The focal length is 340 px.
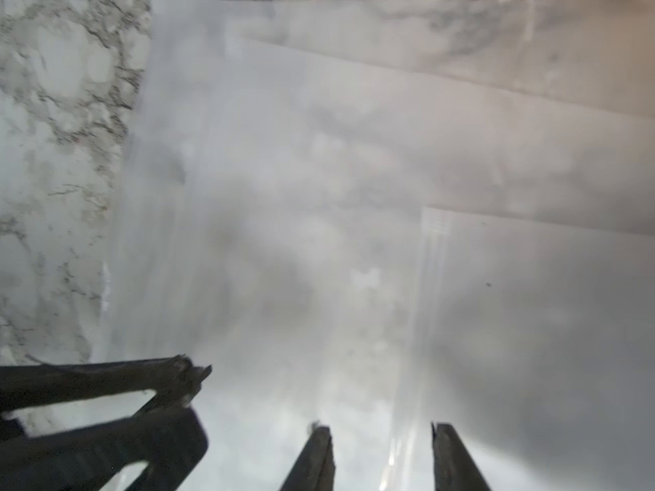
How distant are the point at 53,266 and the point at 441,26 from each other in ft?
0.954

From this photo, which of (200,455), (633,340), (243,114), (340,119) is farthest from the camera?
(243,114)

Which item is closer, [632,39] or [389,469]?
[632,39]

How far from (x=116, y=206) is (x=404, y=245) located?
0.626ft

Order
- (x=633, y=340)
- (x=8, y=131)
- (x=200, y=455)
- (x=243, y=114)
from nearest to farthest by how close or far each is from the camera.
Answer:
(x=633, y=340) < (x=200, y=455) < (x=243, y=114) < (x=8, y=131)

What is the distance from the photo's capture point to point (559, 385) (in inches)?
3.96

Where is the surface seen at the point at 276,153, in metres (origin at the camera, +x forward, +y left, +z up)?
(0.166, 0.023, 0.040)

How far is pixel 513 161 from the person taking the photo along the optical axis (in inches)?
4.38

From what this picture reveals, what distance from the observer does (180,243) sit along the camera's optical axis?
19.8cm

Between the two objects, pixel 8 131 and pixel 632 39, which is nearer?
pixel 632 39

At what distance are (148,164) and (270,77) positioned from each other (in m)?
0.095

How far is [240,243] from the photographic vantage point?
0.175 m

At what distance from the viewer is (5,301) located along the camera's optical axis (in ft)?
1.008

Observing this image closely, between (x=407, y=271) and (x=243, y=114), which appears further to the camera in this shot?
(x=243, y=114)

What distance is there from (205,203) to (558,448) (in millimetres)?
182

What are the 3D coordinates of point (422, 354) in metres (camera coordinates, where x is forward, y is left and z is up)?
(0.125, -0.036, -0.038)

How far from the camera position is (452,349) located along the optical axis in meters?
0.119

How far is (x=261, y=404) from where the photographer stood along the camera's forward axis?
164 millimetres

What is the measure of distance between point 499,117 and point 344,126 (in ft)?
0.204

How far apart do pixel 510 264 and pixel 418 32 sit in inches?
3.60

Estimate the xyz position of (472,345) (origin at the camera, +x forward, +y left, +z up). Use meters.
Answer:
(0.116, -0.052, -0.033)

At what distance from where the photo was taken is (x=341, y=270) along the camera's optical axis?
14.4 cm

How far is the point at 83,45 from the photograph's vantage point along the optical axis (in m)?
0.263
